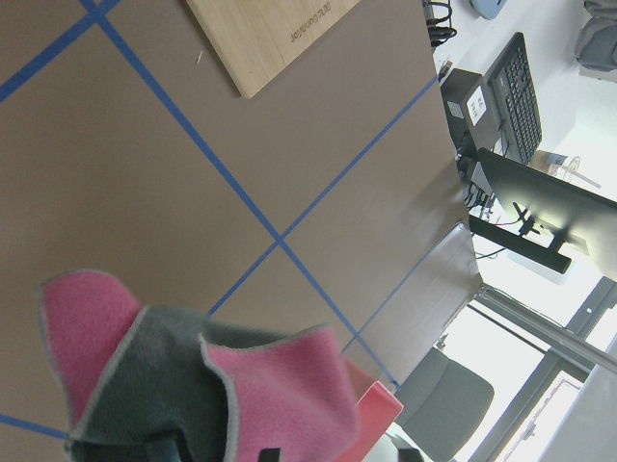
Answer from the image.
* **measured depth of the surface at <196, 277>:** 0.63m.
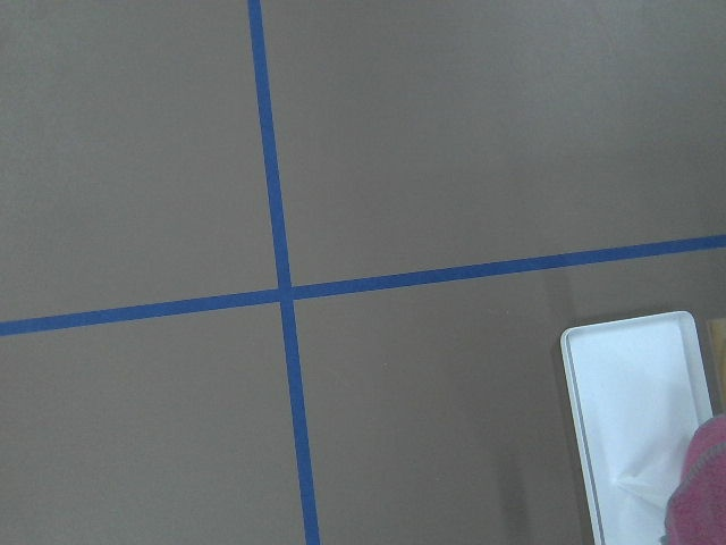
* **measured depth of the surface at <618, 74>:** 0.43m.
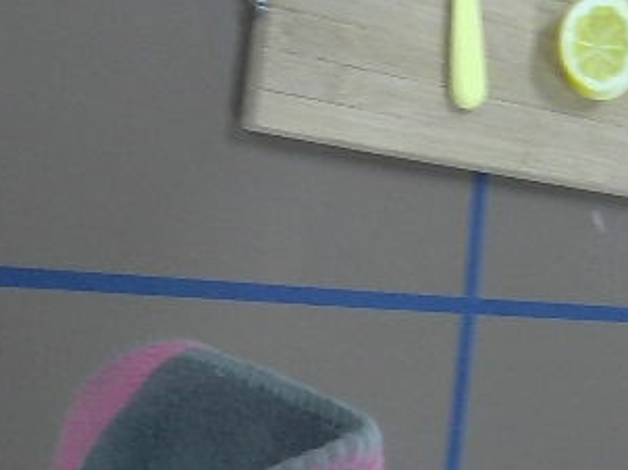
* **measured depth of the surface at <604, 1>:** 0.59m.
